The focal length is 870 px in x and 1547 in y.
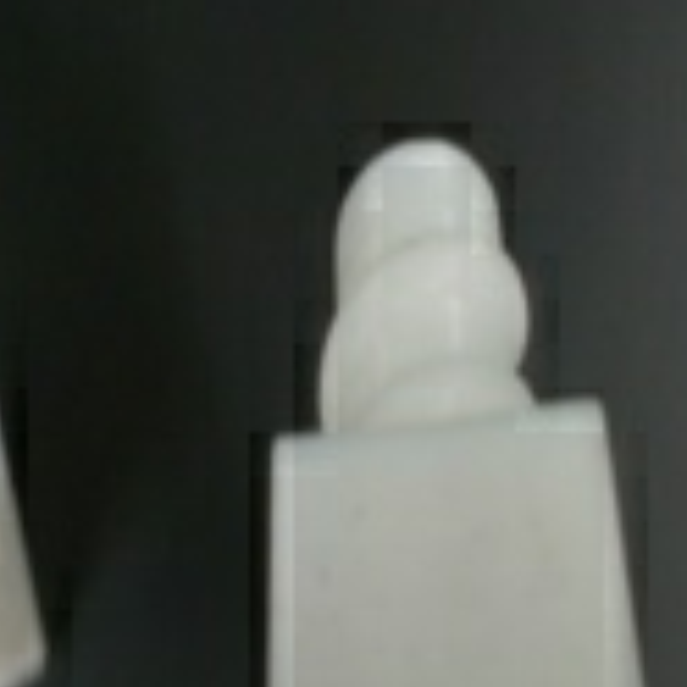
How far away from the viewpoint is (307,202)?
163mm

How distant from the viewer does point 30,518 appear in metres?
0.158

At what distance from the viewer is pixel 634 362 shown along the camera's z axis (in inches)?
6.27

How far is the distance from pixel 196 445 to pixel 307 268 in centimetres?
2.7

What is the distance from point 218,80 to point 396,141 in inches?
1.32

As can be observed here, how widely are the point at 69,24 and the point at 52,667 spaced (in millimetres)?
66

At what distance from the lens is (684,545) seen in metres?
0.156

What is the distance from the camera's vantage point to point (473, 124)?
164mm

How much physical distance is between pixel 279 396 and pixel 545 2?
0.216 ft

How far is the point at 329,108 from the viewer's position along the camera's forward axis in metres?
0.164

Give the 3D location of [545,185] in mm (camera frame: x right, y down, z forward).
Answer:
(38, -17, 163)

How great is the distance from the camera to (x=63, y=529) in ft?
0.516

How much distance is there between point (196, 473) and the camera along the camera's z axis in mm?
158

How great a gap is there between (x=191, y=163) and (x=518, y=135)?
6.1cm

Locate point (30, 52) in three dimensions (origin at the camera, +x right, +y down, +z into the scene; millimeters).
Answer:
(-57, -30, 166)

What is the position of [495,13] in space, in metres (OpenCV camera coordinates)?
(0.029, -0.035, 0.166)

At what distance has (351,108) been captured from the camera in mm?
164

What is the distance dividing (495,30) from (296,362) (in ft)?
0.171
